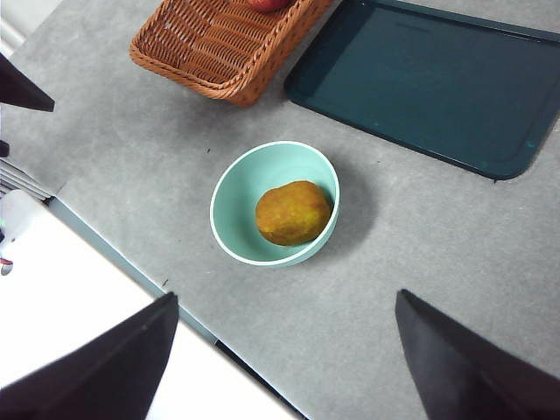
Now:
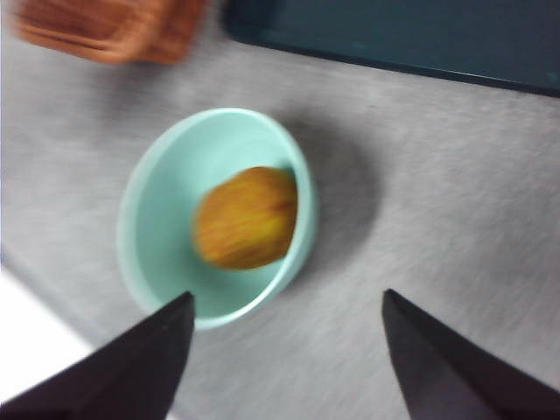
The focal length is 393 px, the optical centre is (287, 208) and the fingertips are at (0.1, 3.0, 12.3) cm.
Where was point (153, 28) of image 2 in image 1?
[246, 81]
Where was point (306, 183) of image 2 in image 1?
[337, 195]
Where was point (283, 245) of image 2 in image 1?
[314, 231]
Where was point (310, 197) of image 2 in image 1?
[338, 203]
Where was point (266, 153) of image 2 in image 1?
[310, 174]
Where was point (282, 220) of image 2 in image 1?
[317, 214]
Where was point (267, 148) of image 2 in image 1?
[311, 171]
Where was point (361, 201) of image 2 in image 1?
[363, 217]
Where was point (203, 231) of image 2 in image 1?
[265, 212]
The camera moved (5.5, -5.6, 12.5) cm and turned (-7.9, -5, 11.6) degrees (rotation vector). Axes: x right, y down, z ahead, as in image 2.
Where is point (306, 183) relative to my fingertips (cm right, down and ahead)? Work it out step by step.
In image 1: (337, 195)
Lens distortion: small
Without the rotation = (337, 195) rotated by (7.9, 5, -11.6) degrees = (364, 126)
Shift in x = 364 − 306 = 58 px
Pixels from centre = 364 − 287 = 77 px
Depth = (focal length × move right − pixels from centre × move ahead) / shift = (393 × 5.5 − 77 × 12.5) / 58 = (2161.5 − 962.5) / 58 = 1199 / 58 = 20.7 cm
Right of the camera = (x − centre x) × depth / focal length = (306 − 287) × 20.7 / 393 = 1.0 cm
Down from the camera = (y − centre y) × depth / focal length = (183 − 208) × 20.7 / 393 = -1.3 cm
From the fingertips = (right, down, depth) − fingertips = (1.0, -1.3, 20.7) − (0.1, 3.0, 12.3) = (0.9, -4.3, 8.4) cm
Would the fingertips close on that exact spot? no
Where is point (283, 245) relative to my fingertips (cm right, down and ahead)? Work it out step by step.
In image 1: (314, 231)
Lens distortion: small
Without the rotation = (314, 231) rotated by (7.9, 5, -11.6) degrees = (347, 168)
Shift in y = 168 − 245 = -77 px
Pixels from centre = 168 − 208 = -40 px
Depth = (focal length × move down − pixels from centre × move ahead) / shift = (393 × (-5.6) − (-40) × 12.5) / (-77) = (-2200.8 − (-500)) / (-77) = -1700.8 / (-77) = 22.1 cm
Right of the camera = (x − centre x) × depth / focal length = (283 − 287) × 22.1 / 393 = -0.2 cm
Down from the camera = (y − centre y) × depth / focal length = (245 − 208) × 22.1 / 393 = 2.1 cm
From the fingertips = (right, down, depth) − fingertips = (-0.2, 2.1, 22.1) − (0.1, 3.0, 12.3) = (-0.3, -0.9, 9.8) cm
Would the fingertips close on that exact spot? no
